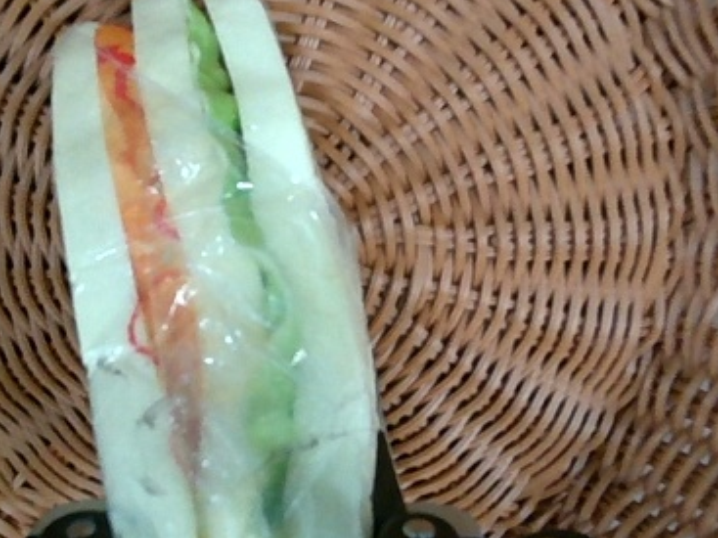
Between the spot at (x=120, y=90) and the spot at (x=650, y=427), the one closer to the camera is the spot at (x=120, y=90).
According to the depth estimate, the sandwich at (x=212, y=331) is 0.123 m from the camera.
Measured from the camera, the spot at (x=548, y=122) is 0.190 m away.
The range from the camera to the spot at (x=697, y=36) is 0.178 m.
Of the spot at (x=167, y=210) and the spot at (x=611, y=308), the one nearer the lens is the spot at (x=167, y=210).
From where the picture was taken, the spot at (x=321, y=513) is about 0.120 m away.
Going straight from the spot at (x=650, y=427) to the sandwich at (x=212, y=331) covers 0.137 m.
